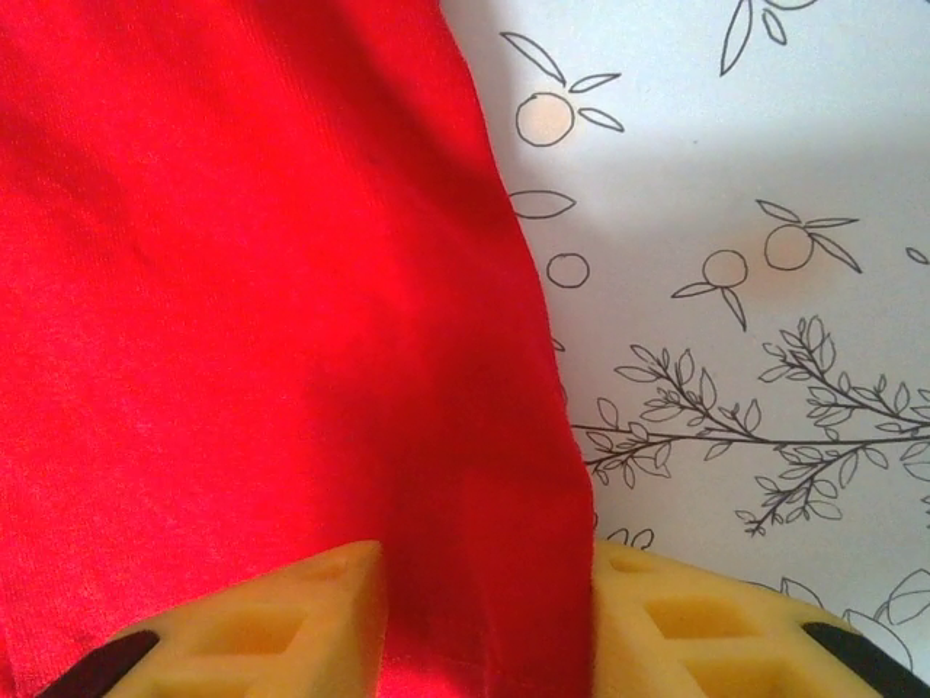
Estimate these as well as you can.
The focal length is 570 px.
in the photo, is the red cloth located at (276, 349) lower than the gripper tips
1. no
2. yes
1

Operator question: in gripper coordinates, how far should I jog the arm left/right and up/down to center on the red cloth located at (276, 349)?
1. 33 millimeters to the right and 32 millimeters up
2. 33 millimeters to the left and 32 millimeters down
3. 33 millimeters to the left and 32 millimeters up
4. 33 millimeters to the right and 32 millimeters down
3

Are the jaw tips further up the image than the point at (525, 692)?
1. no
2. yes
2

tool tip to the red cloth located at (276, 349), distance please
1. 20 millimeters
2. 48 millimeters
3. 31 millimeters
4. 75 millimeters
2

